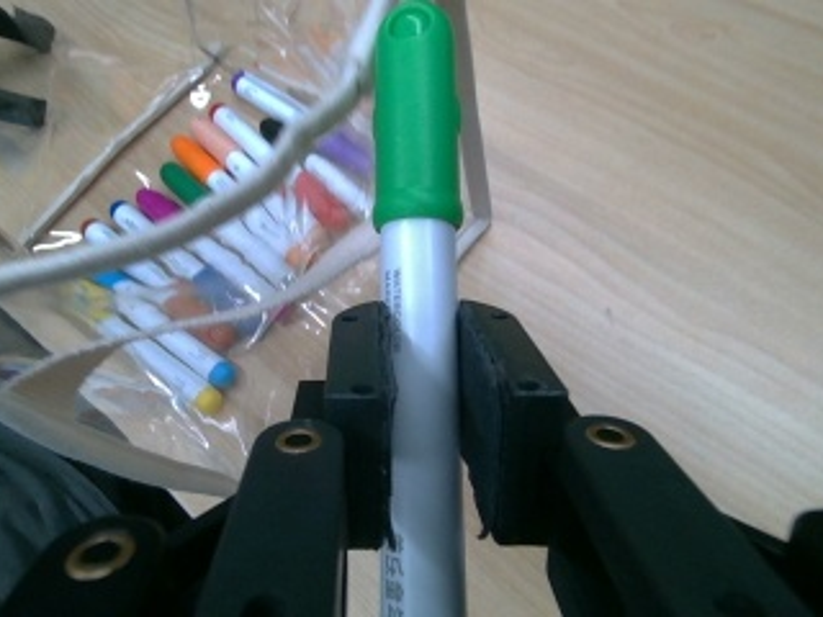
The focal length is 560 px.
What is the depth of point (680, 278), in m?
0.294
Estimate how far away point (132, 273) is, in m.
0.331
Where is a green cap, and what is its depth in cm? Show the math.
Pixel: (415, 111)
Edges: (374, 114), (459, 114)
Size in the image = 459 − 374 = 85 px
True size ≈ 1.7 cm
Distance = focal length × true size ÷ size in the image = 560 × 1.7 ÷ 85 = 11.2 cm
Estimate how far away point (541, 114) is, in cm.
34.8
